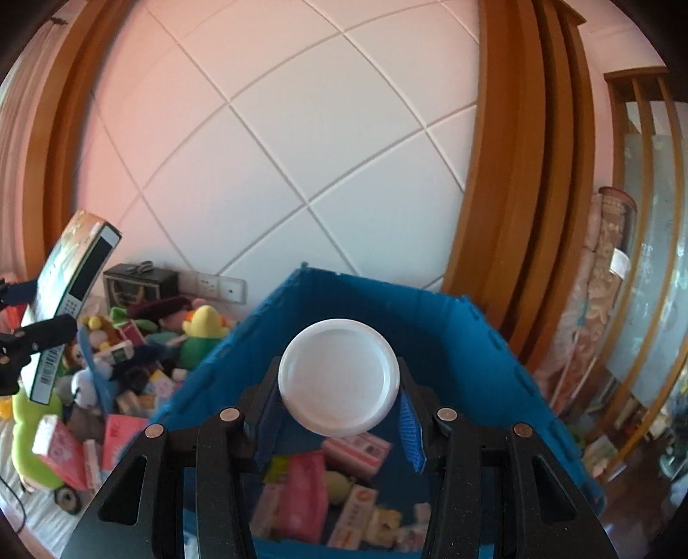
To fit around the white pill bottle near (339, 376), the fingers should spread 5 cm.
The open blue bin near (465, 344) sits 50 cm from the camera.
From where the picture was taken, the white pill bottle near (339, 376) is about 10 cm away.
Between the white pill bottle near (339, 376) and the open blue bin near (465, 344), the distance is 48 cm.
